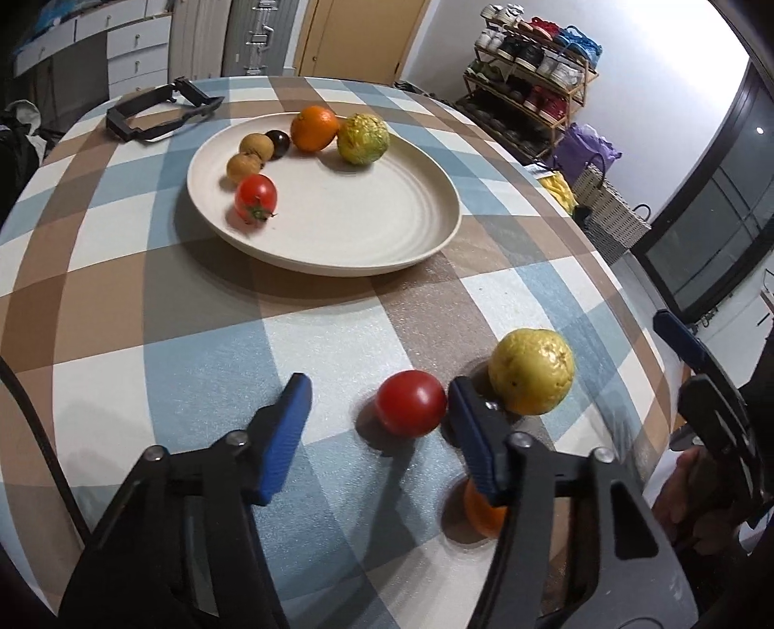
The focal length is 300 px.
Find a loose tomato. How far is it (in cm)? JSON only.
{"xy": [411, 402], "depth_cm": 11.2}
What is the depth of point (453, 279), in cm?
19.9
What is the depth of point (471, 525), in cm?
10.9
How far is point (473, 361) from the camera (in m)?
0.165
